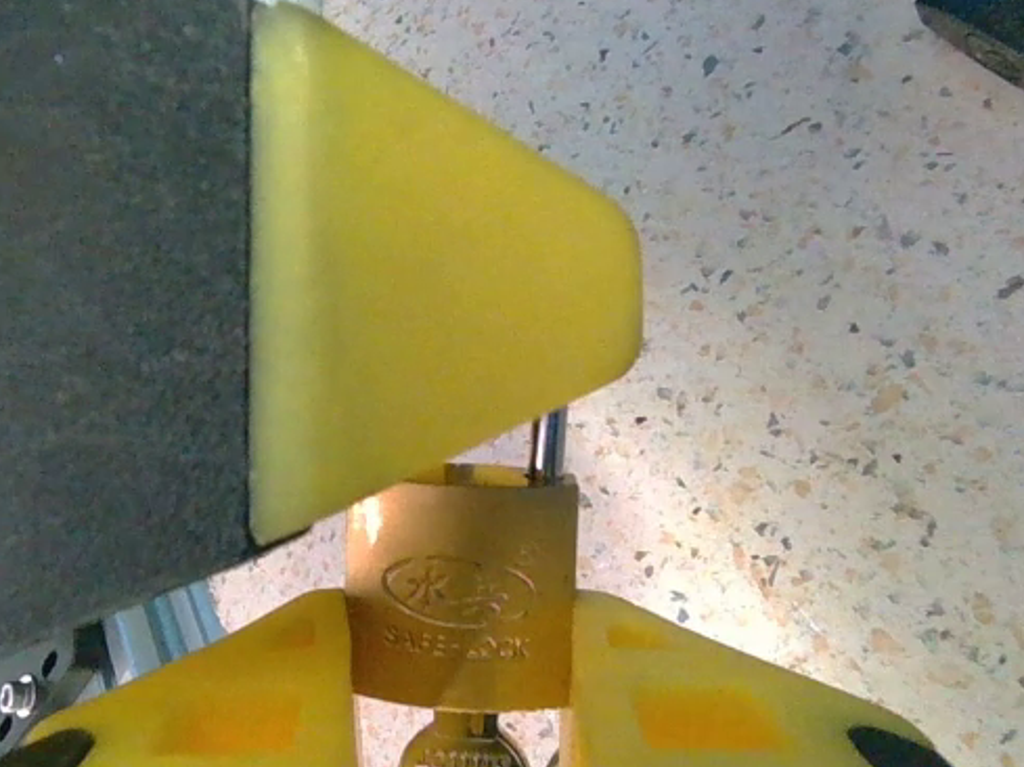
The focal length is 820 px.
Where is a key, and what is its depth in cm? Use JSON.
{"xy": [461, 757], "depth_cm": 8.9}
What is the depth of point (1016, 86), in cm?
13.0
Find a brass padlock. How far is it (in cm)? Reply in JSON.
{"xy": [461, 554], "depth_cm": 8.6}
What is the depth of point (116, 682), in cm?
25.6
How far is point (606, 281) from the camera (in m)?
0.068
